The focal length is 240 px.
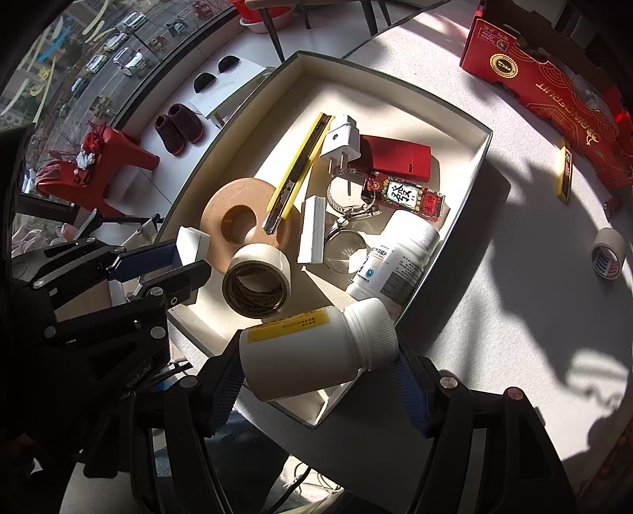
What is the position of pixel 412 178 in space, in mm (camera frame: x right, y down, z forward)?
(77, -75, 179)

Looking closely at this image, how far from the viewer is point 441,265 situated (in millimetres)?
183

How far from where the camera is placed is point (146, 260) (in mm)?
129

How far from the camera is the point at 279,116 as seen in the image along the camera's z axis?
0.207m

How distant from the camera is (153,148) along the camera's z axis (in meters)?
0.923

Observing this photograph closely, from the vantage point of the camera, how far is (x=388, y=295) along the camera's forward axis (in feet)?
0.490

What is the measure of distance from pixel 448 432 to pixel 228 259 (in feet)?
0.607

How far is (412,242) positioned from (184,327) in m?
0.192

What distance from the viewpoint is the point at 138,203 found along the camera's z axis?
0.911 metres

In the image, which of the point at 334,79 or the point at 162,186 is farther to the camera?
the point at 162,186

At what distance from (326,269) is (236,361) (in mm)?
115

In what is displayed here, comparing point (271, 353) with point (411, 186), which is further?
point (411, 186)

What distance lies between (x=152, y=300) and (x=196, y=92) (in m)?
0.978

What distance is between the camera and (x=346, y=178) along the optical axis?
0.631ft

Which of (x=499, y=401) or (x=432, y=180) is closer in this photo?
(x=499, y=401)

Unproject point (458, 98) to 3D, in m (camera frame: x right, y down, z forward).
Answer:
(0.151, -0.187, 0.183)

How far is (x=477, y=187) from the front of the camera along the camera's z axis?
17.9 centimetres

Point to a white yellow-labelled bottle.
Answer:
(316, 351)
